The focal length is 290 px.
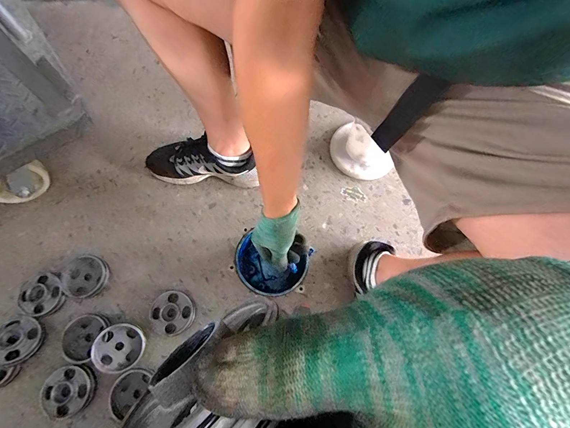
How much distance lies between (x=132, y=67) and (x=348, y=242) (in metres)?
0.781

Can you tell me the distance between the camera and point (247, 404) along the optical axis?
82 millimetres

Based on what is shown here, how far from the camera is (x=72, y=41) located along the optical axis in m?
0.836

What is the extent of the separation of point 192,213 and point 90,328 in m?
0.309

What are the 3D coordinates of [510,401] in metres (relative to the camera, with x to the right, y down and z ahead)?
(0.054, 0.045, 0.069)

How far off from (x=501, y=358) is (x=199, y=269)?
0.623m

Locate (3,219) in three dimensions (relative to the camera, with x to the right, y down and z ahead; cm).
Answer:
(-64.3, 1.2, 65.3)

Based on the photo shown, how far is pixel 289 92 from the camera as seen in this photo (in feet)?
1.094

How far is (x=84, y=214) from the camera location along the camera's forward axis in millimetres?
669

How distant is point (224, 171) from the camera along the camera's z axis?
0.632m

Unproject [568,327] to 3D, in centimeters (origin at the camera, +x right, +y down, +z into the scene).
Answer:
(7.5, 3.0, 7.6)

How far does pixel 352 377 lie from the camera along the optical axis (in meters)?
0.077

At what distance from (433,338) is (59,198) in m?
0.828

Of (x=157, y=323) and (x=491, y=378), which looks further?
(x=157, y=323)

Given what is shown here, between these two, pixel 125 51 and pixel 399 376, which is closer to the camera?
pixel 399 376

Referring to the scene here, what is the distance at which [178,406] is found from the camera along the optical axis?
0.367 ft

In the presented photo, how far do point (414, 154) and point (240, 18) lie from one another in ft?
0.895

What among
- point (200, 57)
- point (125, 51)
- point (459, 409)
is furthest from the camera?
point (125, 51)

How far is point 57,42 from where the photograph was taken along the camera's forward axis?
2.690 ft

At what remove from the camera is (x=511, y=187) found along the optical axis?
10.68 inches

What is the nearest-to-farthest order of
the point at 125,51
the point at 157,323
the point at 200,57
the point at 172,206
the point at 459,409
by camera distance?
the point at 459,409
the point at 200,57
the point at 157,323
the point at 172,206
the point at 125,51

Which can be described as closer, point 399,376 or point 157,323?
point 399,376

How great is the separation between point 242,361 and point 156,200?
673mm
